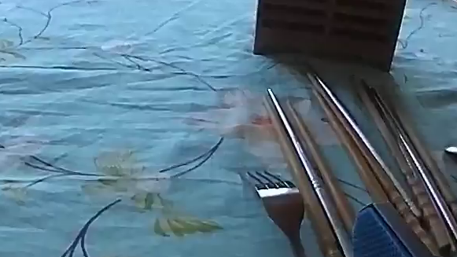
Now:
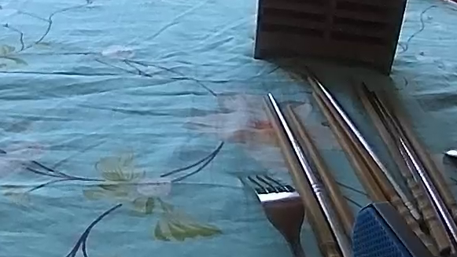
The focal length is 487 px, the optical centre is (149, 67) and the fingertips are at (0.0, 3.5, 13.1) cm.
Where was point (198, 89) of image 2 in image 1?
[198, 84]
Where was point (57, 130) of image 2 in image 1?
[56, 124]
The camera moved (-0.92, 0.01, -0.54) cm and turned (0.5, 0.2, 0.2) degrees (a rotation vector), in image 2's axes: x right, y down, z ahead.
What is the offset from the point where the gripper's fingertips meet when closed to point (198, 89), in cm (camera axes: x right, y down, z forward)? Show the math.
Same point in image 1: (198, 84)
Lens distortion: small
With the camera's turn undone = (198, 84) rotated by (-0.5, -0.2, -0.2) degrees = (196, 88)
Parallax in x = 196 - 198 = -2 px, too small to triangulate
Depth ~ 39.2 cm
Right of the camera = (x - centre x) * depth / focal length = (198 - 149) * 39.2 / 487 = 3.9 cm
Down from the camera = (y - centre y) * depth / focal length = (89 - 67) * 39.2 / 487 = 1.8 cm
From the fingertips = (right, down, depth) - fingertips = (3.9, 1.8, 39.2) - (0.0, 3.5, 13.1) = (3.9, -1.7, 26.1) cm
Is that point where the fingertips would close? no
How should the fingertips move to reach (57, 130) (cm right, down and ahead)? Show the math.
Same point in image 1: (56, 124)
Lens distortion: small
With the camera's turn undone = (56, 124) rotated by (-0.5, -0.2, -0.2) degrees = (54, 129)
Parallax in x = 54 - 57 = -3 px, too small to triangulate
Depth ~ 32.3 cm
Right of the camera ~ -6.2 cm
Down from the camera ~ 4.3 cm
From the fingertips = (right, down, depth) - fingertips = (-6.2, 4.3, 32.3) - (0.0, 3.5, 13.1) = (-6.2, 0.8, 19.2) cm
Is that point where the fingertips would close? no
